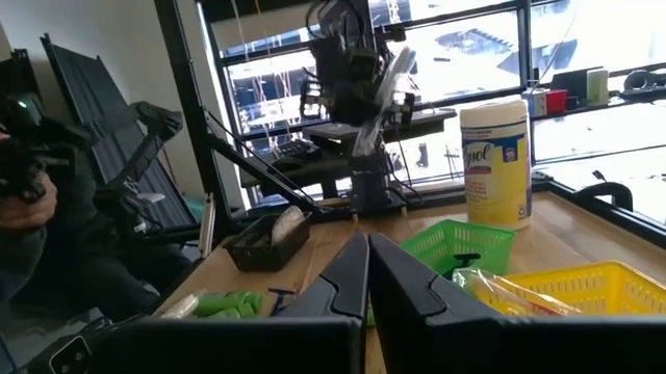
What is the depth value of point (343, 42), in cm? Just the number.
56

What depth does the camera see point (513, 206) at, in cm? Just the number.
55

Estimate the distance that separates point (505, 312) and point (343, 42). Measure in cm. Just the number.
46

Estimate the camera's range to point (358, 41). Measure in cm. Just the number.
121

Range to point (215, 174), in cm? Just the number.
76

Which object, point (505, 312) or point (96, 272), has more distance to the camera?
point (96, 272)

